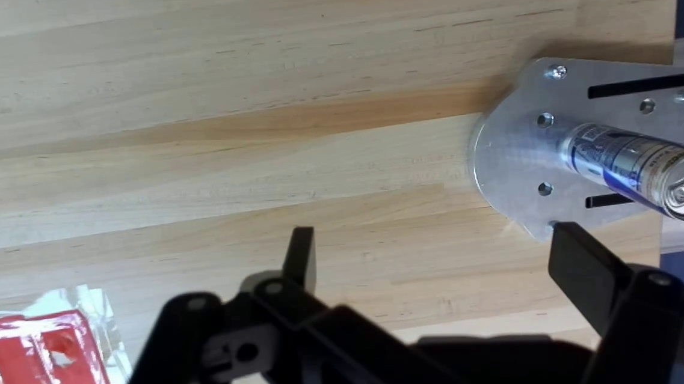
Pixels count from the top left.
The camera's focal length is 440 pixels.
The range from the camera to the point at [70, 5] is 39.2 cm.
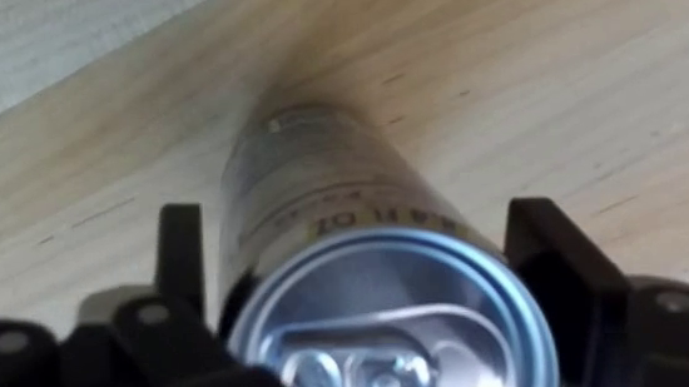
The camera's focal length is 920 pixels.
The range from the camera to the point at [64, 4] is 23.5 cm.
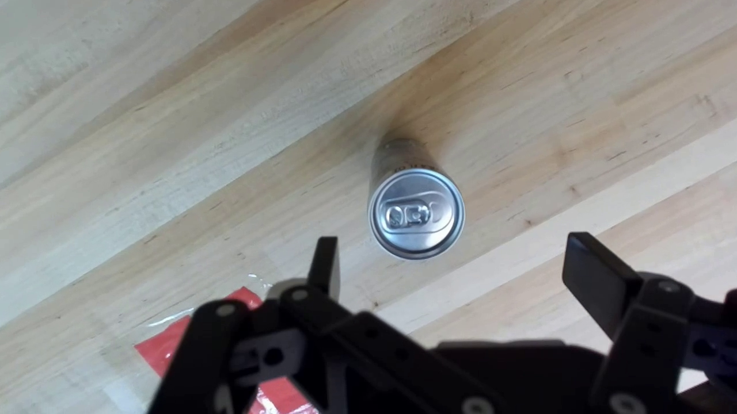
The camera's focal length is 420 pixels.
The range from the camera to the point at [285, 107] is 31.9 cm.
